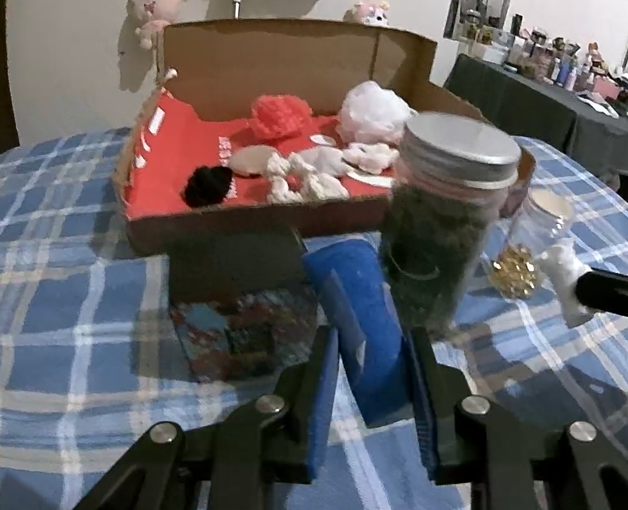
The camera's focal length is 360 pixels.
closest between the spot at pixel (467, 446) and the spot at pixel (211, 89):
the spot at pixel (467, 446)
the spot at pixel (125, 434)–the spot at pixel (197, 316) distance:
82 millimeters
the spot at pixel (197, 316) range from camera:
149 millimeters
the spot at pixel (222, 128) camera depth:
435 millimeters
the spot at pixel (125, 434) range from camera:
151 millimeters
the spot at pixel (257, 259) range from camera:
165 millimeters
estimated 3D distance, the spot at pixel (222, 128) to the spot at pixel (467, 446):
450 millimeters
